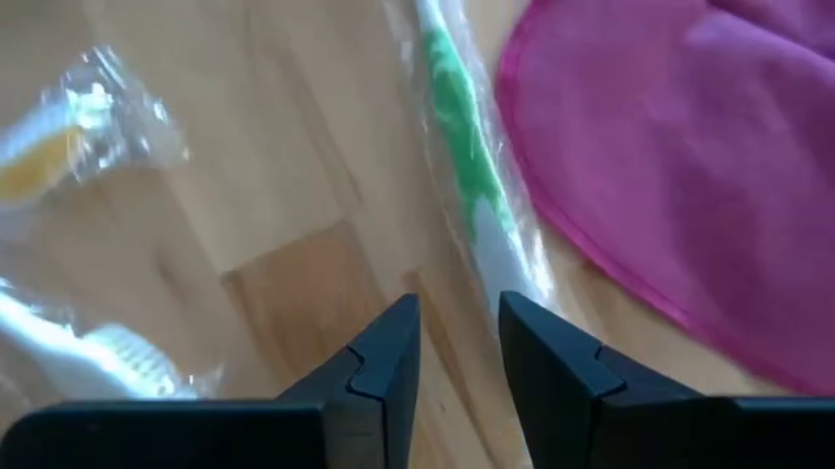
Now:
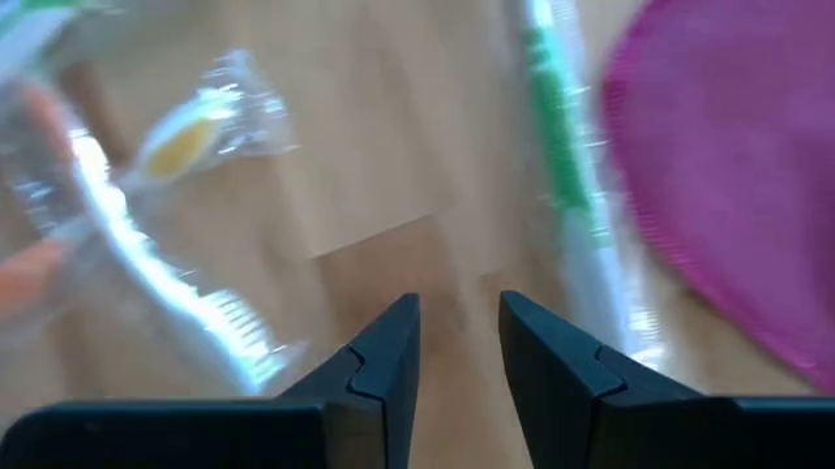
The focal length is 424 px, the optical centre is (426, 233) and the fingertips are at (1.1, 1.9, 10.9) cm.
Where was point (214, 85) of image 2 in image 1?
[80, 90]
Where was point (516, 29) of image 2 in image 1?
[416, 30]
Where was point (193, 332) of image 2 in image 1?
[85, 376]
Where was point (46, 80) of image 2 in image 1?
out of view
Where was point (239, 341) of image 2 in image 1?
[141, 380]
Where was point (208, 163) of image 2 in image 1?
[80, 177]
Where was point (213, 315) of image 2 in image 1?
[104, 354]
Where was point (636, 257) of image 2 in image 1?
[538, 239]
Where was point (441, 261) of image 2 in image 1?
[361, 265]
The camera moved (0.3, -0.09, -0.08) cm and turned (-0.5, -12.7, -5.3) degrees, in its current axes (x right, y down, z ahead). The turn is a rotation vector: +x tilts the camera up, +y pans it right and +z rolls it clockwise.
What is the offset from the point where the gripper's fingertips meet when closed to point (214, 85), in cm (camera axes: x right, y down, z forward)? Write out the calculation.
Same point in image 1: (80, 90)
Lens distortion: small, but the shift is too small to rely on once the turn is undone
Estimated depth ≈ 12.3 cm
Right of the camera = (x − centre x) × depth / focal length = (214 − 426) × 12.3 / 424 = -6.2 cm
Down from the camera = (y − centre y) × depth / focal length = (85 − 233) × 12.3 / 424 = -4.3 cm
From the fingertips = (right, down, depth) − fingertips = (-6.2, -4.3, 12.3) − (1.1, 1.9, 10.9) = (-7.3, -6.2, 1.4) cm
If I closed now, would that point be between the fingertips? no
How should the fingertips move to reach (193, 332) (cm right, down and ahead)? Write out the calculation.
Same point in image 1: (85, 376)
Lens distortion: small, but the shift is too small to rely on once the turn is undone
Estimated depth ≈ 11.6 cm
Right of the camera = (x − centre x) × depth / focal length = (193 − 426) × 11.6 / 424 = -6.4 cm
Down from the camera = (y − centre y) × depth / focal length = (332 − 233) × 11.6 / 424 = 2.7 cm
From the fingertips = (right, down, depth) − fingertips = (-6.4, 2.7, 11.6) − (1.1, 1.9, 10.9) = (-7.5, 0.8, 0.7) cm
If I closed now, would that point be between the fingertips? no
